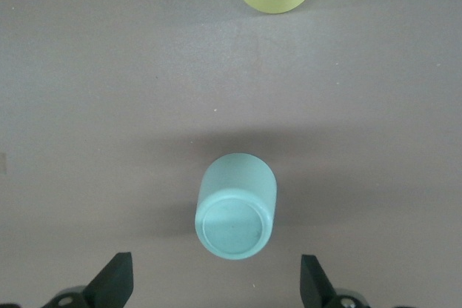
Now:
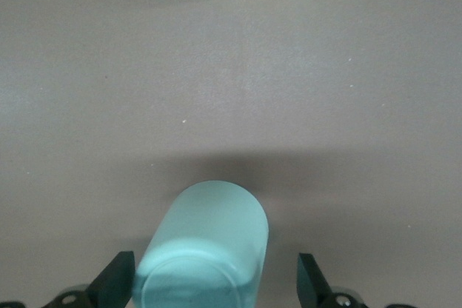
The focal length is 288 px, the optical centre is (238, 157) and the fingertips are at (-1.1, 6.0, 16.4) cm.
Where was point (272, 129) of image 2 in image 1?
[280, 114]
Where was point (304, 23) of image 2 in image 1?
[305, 37]
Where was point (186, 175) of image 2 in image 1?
[217, 149]
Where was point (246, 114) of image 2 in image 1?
[261, 104]
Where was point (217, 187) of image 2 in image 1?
[241, 158]
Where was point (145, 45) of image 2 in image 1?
[185, 53]
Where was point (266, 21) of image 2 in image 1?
[275, 35]
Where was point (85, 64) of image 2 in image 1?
[140, 67]
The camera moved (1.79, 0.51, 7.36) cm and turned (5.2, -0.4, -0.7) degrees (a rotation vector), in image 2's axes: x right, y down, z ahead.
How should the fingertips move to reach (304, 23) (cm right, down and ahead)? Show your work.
Same point in image 1: (305, 37)
Lens distortion: small
Without the rotation = (305, 37) rotated by (-5.2, 0.4, 0.7) degrees = (306, 67)
Disparity in y = 67 - 23 = 44 px
Pixels from centre = 67 - 157 = -90 px
Depth = (focal length * move down - pixels from centre * move ahead) / disparity = (288 * 0.51 - (-90) * 7.36) / 44 = (146.88 - (-662.4)) / 44 = 809.28 / 44 = 18.4 cm
Right of the camera ≈ 4.3 cm
Down from the camera ≈ -8.7 cm
From the fingertips = (right, down, depth) - fingertips = (4.3, -8.7, 18.4) - (-1.1, 6.0, 16.4) = (5.4, -14.7, 2.0) cm
Between the fingers? no
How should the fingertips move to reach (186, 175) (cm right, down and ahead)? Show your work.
Same point in image 1: (217, 149)
Lens distortion: small
Without the rotation = (217, 149) rotated by (-5.2, 0.4, 0.7) degrees = (219, 175)
Disparity in x = 219 - 186 = 33 px
Pixels from centre = 219 - 238 = -19 px
Depth = (focal length * move right - pixels from centre * move ahead) / disparity = (288 * 1.79 - (-19) * 7.36) / 33 = (515.52 - (-139.84)) / 33 = 655.36 / 33 = 19.9 cm
Right of the camera = (x - centre x) * depth / focal length = (186 - 238) * 19.9 / 288 = -3.6 cm
Down from the camera = (y - centre y) * depth / focal length = (175 - 157) * 19.9 / 288 = 1.2 cm
From the fingertips = (right, down, depth) - fingertips = (-3.6, 1.2, 19.9) - (-1.1, 6.0, 16.4) = (-2.5, -4.8, 3.5) cm
Between the fingers? no
